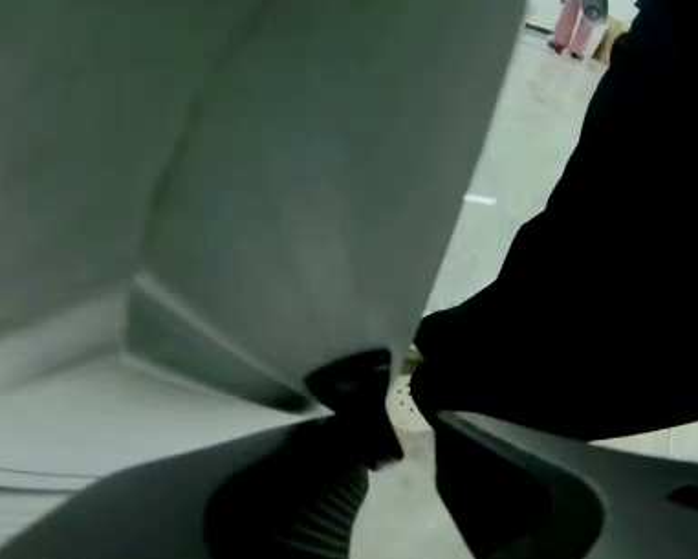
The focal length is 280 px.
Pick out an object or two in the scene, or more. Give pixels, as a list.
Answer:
- small dark handle [356,378]

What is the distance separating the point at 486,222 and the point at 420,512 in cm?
84.1

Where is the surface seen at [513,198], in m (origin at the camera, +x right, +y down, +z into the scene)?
(0.603, -0.307, 0.883)

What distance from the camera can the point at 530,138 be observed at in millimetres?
1061

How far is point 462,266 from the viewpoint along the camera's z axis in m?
0.77

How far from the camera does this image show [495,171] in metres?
0.95

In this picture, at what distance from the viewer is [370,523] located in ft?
1.47

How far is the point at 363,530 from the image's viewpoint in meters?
0.44

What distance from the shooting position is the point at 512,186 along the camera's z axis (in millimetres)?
914

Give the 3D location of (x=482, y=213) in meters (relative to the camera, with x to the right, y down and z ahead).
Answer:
(0.452, -0.231, 0.856)

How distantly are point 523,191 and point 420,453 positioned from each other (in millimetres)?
967

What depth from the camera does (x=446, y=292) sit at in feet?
2.44

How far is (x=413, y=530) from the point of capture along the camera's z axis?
16.90 inches
